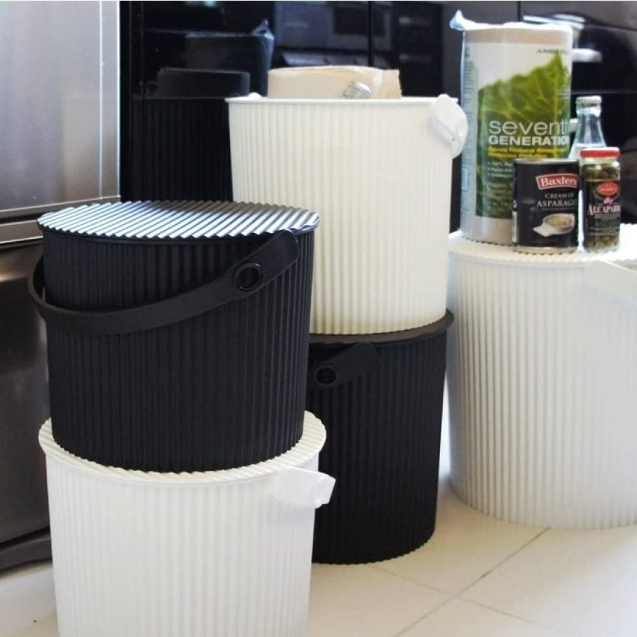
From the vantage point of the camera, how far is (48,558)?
1.37 metres

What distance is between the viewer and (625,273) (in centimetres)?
135

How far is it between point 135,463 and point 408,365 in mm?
437

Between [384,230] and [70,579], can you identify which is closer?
[70,579]

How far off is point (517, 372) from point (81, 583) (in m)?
0.67

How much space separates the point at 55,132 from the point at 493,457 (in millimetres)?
754

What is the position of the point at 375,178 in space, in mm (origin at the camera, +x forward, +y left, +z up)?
(1294, -71, 175)

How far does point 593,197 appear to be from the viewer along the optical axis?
1.41 m

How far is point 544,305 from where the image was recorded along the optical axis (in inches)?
55.4

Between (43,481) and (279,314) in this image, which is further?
(43,481)

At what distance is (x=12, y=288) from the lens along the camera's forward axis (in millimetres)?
1286

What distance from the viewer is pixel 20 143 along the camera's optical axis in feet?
4.13

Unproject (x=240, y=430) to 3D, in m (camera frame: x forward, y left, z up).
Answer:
(1.04, 0.08, -0.11)

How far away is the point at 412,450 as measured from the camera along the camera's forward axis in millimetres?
1377

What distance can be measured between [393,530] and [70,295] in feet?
1.89

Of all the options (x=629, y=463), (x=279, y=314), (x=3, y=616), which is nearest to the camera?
(x=279, y=314)

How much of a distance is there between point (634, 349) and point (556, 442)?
0.17 m

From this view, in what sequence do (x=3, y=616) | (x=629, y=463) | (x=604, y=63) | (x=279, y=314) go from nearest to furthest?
(x=279, y=314), (x=3, y=616), (x=629, y=463), (x=604, y=63)

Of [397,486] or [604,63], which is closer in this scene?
[397,486]

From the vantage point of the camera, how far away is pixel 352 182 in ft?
4.24

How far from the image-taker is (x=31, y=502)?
4.45 feet

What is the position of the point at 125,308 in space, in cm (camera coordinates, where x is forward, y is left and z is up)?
(99, 19, 1)

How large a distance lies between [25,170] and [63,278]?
29 centimetres
